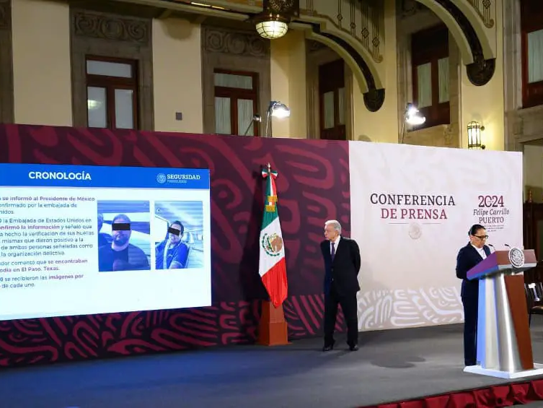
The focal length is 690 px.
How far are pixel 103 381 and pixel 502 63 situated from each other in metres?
8.63

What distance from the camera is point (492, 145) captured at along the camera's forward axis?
1157cm

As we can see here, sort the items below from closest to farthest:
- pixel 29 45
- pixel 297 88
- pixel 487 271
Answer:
pixel 487 271 < pixel 29 45 < pixel 297 88

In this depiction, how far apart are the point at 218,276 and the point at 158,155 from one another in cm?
148

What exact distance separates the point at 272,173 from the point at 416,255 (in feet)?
8.01

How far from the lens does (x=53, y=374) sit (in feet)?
19.9

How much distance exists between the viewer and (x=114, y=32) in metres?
12.4

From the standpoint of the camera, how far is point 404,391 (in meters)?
5.15

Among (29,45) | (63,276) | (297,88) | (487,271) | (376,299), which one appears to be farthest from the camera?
(297,88)

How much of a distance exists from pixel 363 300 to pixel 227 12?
6.24 meters

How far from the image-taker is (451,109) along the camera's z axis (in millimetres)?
12185

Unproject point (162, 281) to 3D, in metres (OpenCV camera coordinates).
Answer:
(-1.13, 0.80, 7.13)

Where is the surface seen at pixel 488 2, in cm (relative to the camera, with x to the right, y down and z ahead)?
(361, -334, 1145)

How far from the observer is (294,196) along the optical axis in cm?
807

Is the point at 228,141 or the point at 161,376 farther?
the point at 228,141

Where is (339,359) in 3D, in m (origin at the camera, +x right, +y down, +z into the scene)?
(0.66, 1.50, 6.66)

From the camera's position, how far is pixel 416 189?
892 cm

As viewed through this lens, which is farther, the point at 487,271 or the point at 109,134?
the point at 109,134

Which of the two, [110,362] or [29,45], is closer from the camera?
[110,362]

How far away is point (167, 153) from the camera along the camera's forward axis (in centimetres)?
728

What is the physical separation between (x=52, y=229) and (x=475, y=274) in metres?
3.92

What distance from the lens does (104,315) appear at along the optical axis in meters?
6.91

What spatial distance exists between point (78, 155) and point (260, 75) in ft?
25.2
